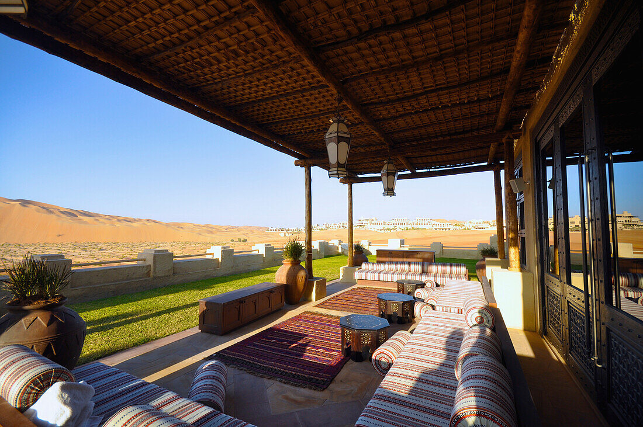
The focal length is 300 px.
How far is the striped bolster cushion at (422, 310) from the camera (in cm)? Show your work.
Edges: (413, 309), (433, 309)
Actual size ~ 34.1 cm
Apparent size = 433 - 413 = 20 px
Distance from the camera = focal length * actual size / apparent size = 300 * 34.1 / 20 = 511.5 cm
